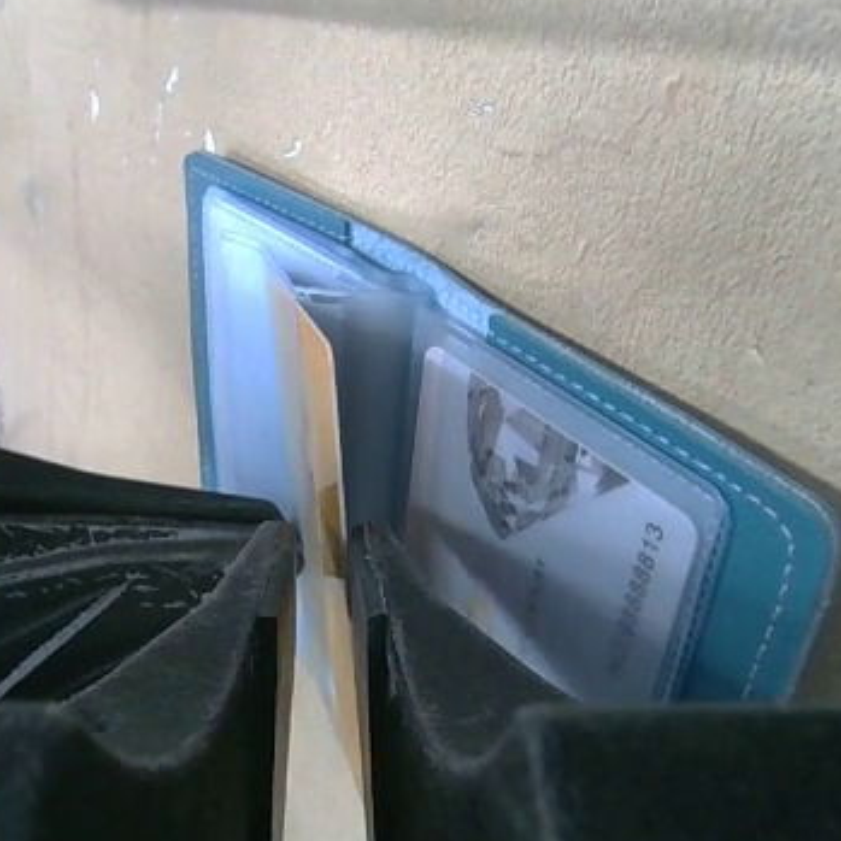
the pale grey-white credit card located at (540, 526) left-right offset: 3 cm right
